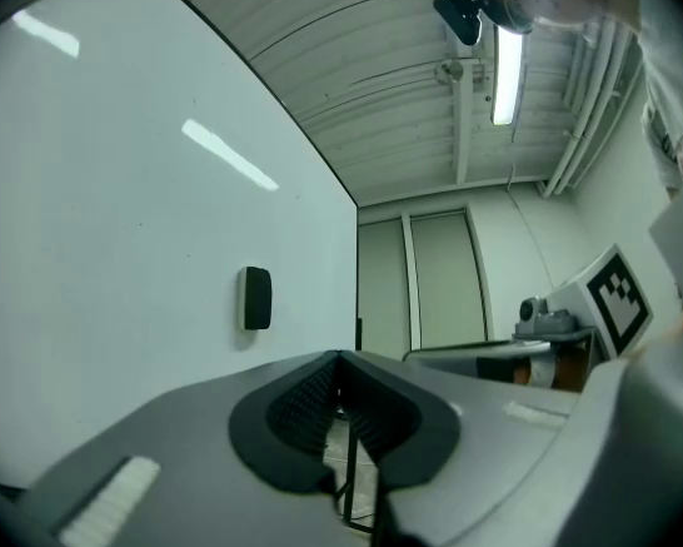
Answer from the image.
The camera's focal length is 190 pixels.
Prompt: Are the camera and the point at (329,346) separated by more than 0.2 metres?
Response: yes

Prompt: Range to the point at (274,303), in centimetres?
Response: 37.1 centimetres

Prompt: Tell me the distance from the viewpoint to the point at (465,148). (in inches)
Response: 50.8 inches

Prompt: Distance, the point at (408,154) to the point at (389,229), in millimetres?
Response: 902 millimetres

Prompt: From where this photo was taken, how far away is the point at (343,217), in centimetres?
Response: 71.0 centimetres

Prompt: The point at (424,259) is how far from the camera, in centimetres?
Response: 199.1 centimetres

